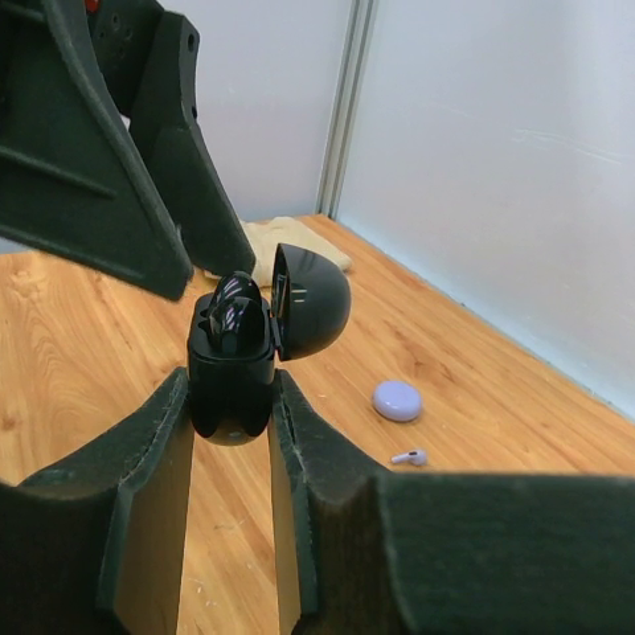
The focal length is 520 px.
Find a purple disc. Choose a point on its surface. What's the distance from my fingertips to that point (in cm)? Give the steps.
Where the fingertips would meet: at (233, 382), depth ~ 14.9 cm
Purple disc: at (396, 397), depth ~ 52.0 cm
Ahead = object depth - fingertip depth = 52.0 - 14.9 = 37.1 cm
Right of the fingertips ~ 14.9 cm
Down from the fingertips ~ 6.5 cm
Straight-line distance = sqrt(ahead**2 + right**2 + down**2) = sqrt(37.1**2 + 14.9**2 + 6.5**2) = 40.5 cm
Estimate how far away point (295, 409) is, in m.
0.110
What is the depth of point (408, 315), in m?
0.699
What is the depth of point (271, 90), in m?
0.826
